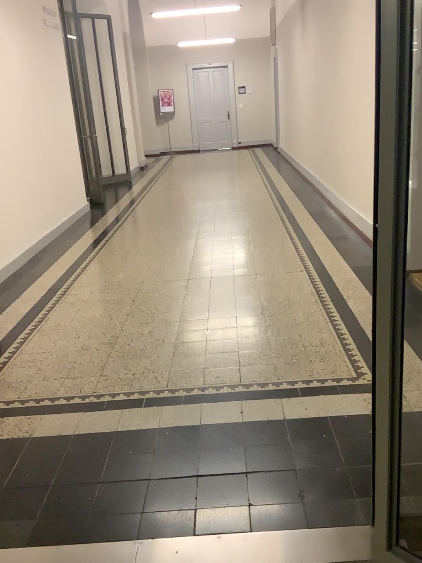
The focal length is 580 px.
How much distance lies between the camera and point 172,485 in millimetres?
2307

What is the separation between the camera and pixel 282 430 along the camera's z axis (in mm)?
2644

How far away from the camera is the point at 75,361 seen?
11.5 ft

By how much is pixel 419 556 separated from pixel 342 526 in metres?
0.27

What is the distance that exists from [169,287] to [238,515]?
281 cm

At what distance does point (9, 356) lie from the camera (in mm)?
3704

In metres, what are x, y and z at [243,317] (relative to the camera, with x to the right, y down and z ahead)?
(0.22, 0.25, 4.00)

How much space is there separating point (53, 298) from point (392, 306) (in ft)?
12.1

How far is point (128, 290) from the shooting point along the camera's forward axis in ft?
15.7

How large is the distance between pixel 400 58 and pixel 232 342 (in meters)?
2.43

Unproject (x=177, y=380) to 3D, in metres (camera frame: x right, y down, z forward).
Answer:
(-0.18, 0.54, 3.17)

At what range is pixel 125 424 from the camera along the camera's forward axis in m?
2.79

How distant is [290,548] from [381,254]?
106cm

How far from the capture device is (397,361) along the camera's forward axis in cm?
159

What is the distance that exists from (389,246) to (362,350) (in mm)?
2000

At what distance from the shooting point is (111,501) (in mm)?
2230

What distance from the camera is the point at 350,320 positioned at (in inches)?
149

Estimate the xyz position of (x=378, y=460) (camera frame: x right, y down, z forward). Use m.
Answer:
(0.49, 0.53, 1.70)
